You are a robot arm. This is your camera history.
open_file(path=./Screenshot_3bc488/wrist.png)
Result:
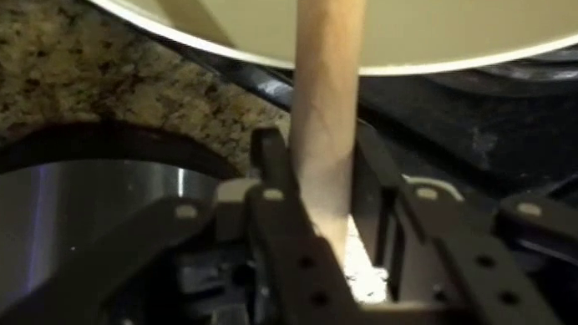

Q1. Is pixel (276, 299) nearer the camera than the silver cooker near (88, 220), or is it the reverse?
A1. Pixel (276, 299)

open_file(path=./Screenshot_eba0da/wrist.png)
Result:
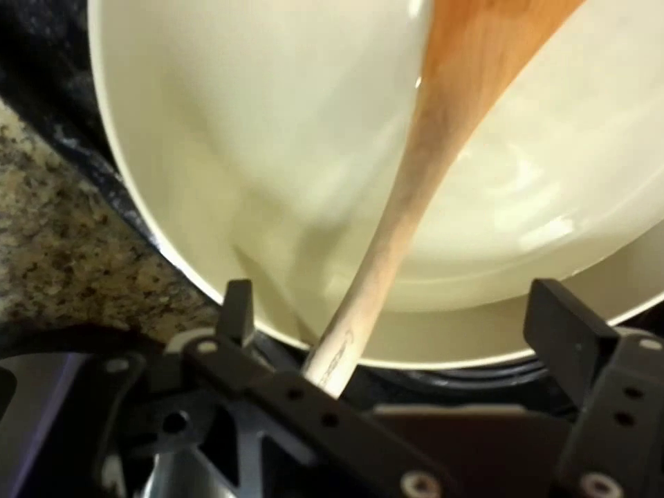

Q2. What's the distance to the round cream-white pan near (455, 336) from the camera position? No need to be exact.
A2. Approximately 0.28 metres

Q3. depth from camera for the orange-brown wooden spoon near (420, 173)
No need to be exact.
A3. Approximately 0.21 metres

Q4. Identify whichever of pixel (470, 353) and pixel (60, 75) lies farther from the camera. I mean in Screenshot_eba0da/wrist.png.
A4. Pixel (470, 353)

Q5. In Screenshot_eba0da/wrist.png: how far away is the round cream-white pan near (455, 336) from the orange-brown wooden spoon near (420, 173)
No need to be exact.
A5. Approximately 0.11 metres

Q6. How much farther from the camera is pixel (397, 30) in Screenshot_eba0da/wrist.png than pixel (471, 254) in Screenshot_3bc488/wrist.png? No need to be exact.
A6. 0.12 metres

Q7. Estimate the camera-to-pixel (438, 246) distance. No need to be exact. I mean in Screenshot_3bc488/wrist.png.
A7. Approximately 0.11 metres

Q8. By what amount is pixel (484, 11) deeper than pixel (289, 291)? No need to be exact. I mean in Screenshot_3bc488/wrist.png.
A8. Approximately 0.11 metres

